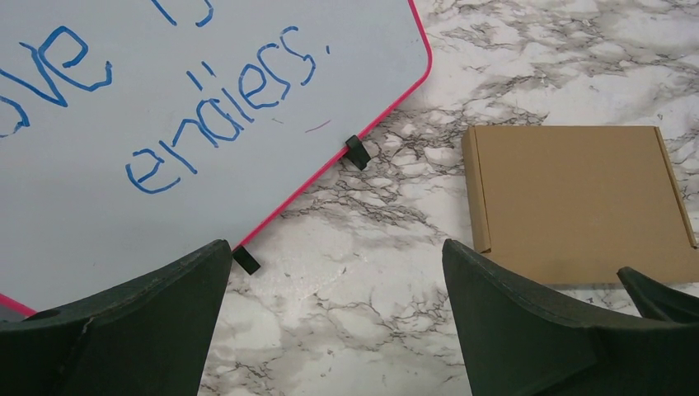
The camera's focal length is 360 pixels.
How far to the side of the end effector does the cardboard @ <579, 214> lie?
0.223 m to the right
sideways offset the black clip @ <358, 156> vs gripper
0.014 m to the right
Is the gripper's aim off the whiteboard @ <185, 105> by no more than 0.05 m?
nope
